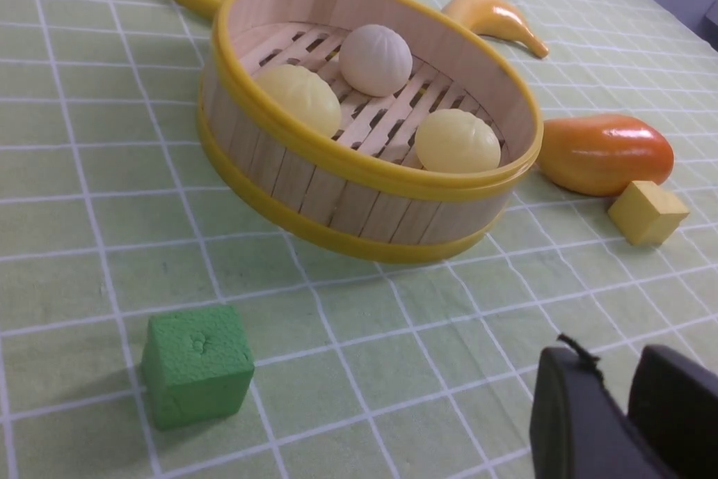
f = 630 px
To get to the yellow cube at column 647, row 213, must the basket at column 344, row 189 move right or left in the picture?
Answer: right
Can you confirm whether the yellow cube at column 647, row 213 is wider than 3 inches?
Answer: nope
